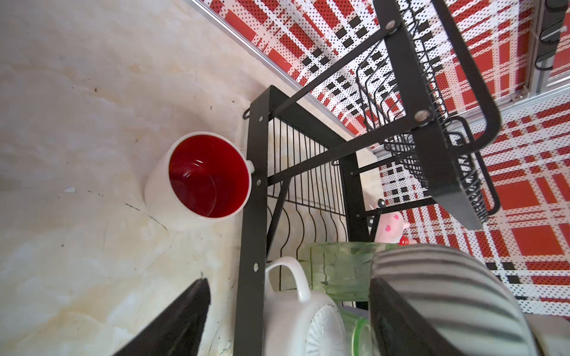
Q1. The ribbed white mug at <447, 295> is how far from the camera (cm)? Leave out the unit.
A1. 10.9

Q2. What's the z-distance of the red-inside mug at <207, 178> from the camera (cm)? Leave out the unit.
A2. 25.9

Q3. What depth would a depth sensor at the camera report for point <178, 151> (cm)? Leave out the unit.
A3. 20.1

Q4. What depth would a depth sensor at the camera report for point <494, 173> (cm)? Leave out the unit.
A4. 59.6

